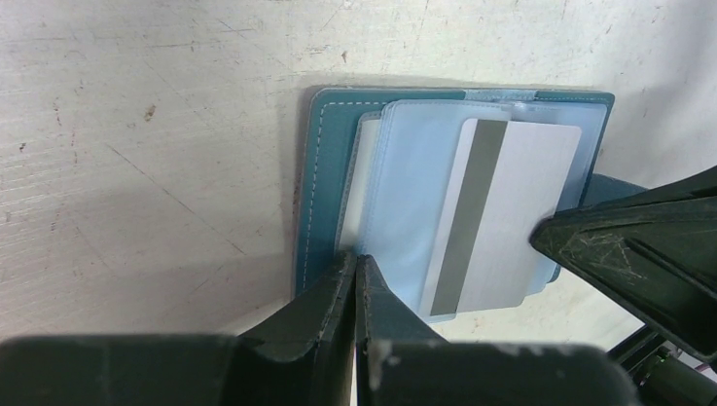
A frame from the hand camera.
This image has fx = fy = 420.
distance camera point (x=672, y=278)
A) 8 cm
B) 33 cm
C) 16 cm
C) 16 cm
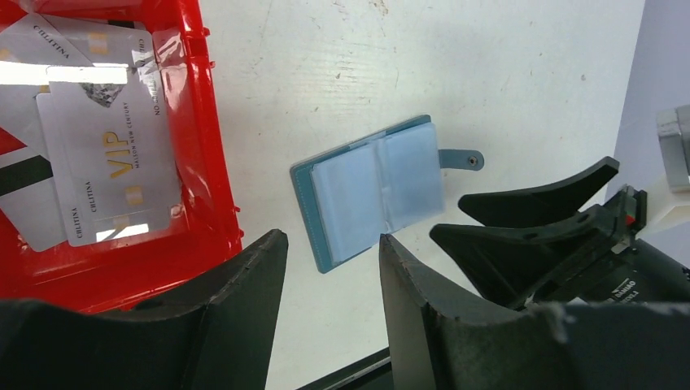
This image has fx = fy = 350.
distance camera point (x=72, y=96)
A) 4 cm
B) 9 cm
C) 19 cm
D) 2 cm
C) 19 cm
